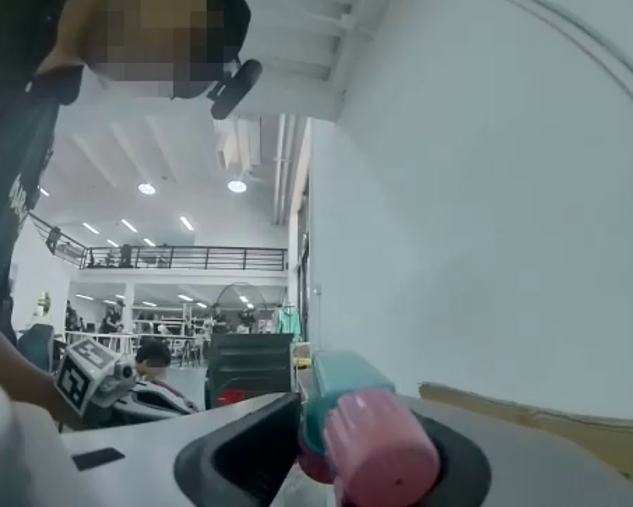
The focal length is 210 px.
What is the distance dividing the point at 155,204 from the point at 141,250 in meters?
1.542

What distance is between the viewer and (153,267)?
595.4 centimetres

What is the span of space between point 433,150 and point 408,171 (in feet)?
0.412

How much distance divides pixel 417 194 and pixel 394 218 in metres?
0.137

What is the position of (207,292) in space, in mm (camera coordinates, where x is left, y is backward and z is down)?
(3584, -6513, 1196)

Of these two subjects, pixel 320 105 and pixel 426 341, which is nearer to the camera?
pixel 426 341

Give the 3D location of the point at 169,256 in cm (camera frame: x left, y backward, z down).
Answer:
(477.0, -627.7, -2.7)

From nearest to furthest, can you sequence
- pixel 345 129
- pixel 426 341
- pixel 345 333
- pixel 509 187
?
1. pixel 509 187
2. pixel 426 341
3. pixel 345 333
4. pixel 345 129

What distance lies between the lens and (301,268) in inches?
220.45

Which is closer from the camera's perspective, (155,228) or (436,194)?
(436,194)

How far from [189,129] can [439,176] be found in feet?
18.908

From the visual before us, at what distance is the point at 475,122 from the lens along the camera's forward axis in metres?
0.374

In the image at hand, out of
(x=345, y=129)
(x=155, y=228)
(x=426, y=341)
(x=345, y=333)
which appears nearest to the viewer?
(x=426, y=341)

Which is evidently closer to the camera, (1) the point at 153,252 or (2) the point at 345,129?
(2) the point at 345,129

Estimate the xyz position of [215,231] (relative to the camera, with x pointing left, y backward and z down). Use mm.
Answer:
(3222, -6593, -765)

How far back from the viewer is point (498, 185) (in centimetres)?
32.8

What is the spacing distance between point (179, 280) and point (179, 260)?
0.655 metres

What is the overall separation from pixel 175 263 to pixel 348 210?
22.926 ft

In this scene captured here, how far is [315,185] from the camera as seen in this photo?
241.6 cm

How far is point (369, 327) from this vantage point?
33.17 inches

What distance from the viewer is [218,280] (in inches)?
253.14

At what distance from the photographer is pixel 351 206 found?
1174mm

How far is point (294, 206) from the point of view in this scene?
20.205 feet
